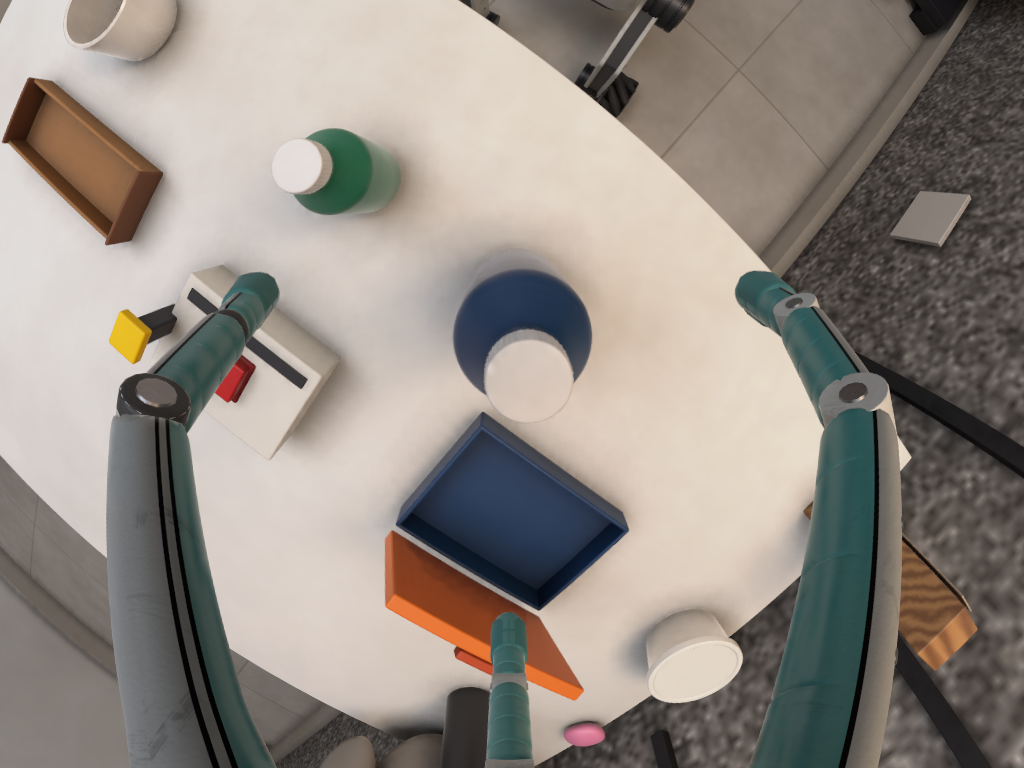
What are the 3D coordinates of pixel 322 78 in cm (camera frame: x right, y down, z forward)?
(-14.2, -22.9, 32.2)

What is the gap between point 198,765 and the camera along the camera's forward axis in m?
0.033

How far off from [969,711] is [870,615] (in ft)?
1.606

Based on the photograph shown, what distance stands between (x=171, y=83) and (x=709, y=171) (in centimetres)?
102.5

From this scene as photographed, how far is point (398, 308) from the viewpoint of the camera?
383mm

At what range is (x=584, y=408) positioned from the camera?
0.413m

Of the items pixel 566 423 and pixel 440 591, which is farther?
pixel 566 423

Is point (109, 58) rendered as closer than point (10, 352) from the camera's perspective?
Yes

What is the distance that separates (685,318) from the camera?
1.277 ft

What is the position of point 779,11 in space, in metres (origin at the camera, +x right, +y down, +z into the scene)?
(0.627, -0.873, 0.871)

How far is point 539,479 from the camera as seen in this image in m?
0.430

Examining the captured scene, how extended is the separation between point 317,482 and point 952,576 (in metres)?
0.629

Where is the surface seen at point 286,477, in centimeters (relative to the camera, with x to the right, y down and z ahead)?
(-20.4, 8.5, 43.2)

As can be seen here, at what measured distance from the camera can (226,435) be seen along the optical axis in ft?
1.369

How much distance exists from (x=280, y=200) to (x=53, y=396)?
1.170 feet

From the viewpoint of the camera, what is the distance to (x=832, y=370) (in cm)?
8.9

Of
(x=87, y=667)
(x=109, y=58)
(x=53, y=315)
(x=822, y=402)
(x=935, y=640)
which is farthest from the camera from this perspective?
(x=87, y=667)

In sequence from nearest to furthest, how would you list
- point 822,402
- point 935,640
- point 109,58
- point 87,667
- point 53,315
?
point 822,402, point 935,640, point 109,58, point 53,315, point 87,667

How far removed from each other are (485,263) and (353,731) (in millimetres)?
1554

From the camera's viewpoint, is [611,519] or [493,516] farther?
[493,516]

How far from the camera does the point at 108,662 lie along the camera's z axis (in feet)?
4.812

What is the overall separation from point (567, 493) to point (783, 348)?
8.88 inches

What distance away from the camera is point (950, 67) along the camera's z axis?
0.749 m
